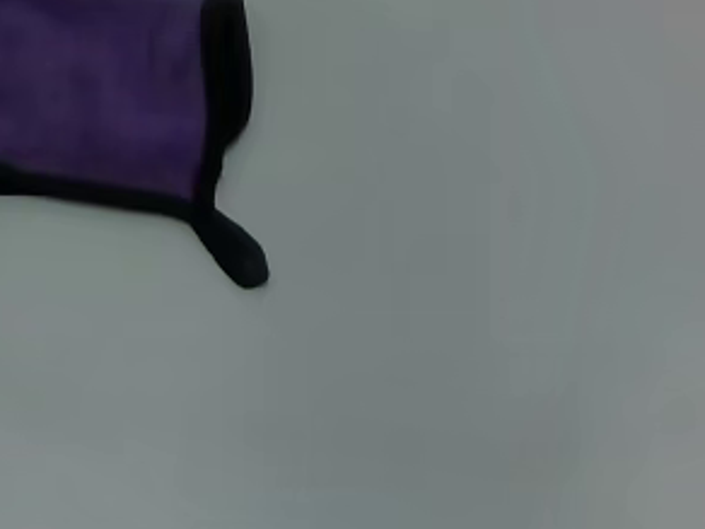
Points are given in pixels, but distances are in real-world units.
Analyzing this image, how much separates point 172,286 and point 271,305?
40 millimetres

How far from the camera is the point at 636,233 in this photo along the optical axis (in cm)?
60.8

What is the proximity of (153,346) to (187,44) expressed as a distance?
5.70 inches

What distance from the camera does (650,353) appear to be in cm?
57.5

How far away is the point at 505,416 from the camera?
1.811 feet

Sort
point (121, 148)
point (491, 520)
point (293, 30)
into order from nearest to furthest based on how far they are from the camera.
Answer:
point (491, 520) → point (121, 148) → point (293, 30)

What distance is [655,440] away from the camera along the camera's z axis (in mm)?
553

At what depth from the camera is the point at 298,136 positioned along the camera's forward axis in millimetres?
620

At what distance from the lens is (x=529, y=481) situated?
0.537 meters

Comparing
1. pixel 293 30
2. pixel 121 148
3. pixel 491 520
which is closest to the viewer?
pixel 491 520

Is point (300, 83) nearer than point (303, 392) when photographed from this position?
No

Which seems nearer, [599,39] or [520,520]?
[520,520]

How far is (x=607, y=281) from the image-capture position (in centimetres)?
59.3

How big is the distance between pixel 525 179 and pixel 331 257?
9.1 cm

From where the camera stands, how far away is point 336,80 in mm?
640

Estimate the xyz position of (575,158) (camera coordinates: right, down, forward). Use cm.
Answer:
(9.2, -4.4, 62.8)

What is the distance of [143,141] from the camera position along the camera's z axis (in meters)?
0.597

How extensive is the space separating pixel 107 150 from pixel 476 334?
16.6 centimetres

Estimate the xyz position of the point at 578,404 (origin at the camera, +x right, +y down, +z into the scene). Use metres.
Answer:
(0.083, 0.052, 0.558)

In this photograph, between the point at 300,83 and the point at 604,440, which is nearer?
the point at 604,440

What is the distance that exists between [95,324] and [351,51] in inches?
7.03

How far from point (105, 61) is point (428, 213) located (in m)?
0.151

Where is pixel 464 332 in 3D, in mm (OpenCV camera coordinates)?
(43, 26, 571)
